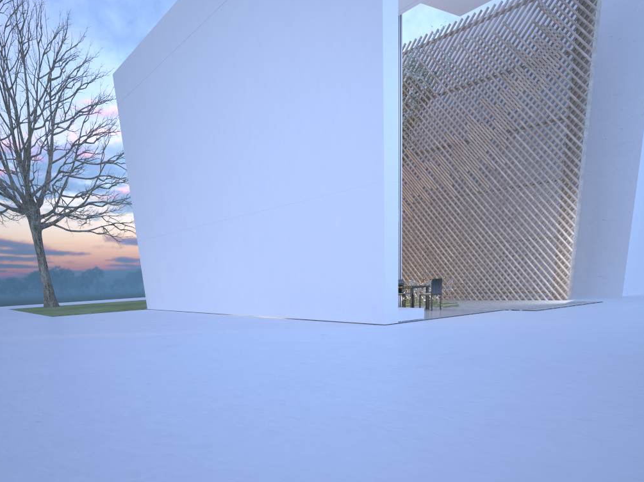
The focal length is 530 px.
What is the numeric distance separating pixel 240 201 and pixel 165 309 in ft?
12.8

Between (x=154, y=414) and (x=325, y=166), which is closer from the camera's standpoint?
(x=154, y=414)

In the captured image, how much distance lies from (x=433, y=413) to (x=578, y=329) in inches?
120

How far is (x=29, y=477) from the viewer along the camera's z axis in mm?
1477

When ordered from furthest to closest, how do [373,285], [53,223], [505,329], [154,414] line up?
[53,223] → [373,285] → [505,329] → [154,414]

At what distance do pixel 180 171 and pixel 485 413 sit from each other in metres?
8.56

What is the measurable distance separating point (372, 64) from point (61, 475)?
17.0ft

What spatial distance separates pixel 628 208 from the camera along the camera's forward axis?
8.71 metres

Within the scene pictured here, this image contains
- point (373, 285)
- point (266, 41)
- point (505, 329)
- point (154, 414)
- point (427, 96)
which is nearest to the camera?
point (154, 414)

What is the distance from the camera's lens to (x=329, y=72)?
6.53m

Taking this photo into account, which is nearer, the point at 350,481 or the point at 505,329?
the point at 350,481

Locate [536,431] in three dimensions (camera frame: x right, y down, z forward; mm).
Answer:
(744, 617, 1723)

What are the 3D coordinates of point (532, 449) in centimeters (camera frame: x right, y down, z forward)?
(66, 61, 154)

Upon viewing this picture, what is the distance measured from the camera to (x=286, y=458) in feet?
5.10

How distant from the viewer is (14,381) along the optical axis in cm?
325

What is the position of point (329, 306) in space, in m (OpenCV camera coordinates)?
(0.09, 0.74, 6.53)

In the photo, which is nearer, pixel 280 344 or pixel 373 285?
pixel 280 344

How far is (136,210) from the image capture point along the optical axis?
11761 mm

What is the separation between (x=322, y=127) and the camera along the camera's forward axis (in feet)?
21.8

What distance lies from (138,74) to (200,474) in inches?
414

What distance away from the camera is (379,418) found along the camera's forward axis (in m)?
1.98

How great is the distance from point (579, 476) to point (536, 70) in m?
8.50

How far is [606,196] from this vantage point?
29.6ft
